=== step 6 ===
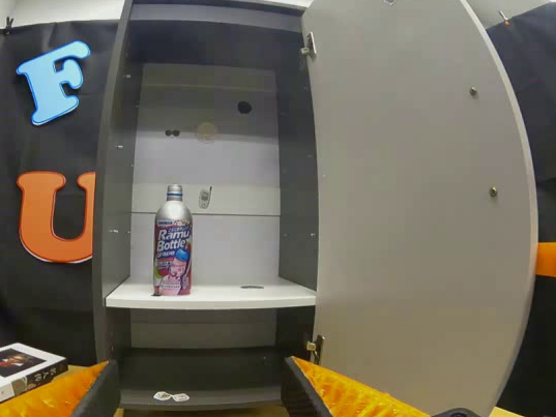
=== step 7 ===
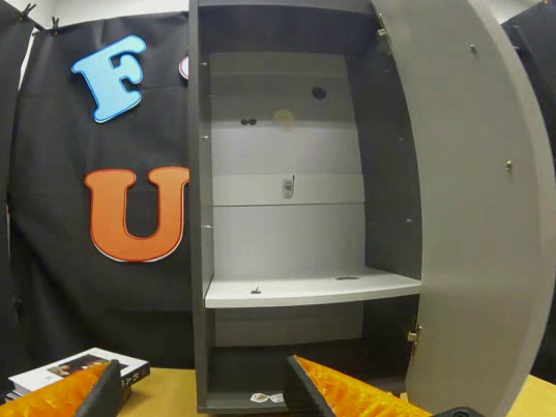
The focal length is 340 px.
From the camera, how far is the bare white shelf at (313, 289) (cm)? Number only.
49.1
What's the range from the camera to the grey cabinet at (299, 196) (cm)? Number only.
73.7
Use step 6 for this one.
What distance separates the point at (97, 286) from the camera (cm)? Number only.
41.3
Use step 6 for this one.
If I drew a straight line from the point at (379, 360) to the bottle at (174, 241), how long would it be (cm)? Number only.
35.5
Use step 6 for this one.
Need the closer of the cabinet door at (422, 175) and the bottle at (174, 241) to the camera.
cabinet door
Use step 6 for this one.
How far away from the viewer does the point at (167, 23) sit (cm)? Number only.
51.4
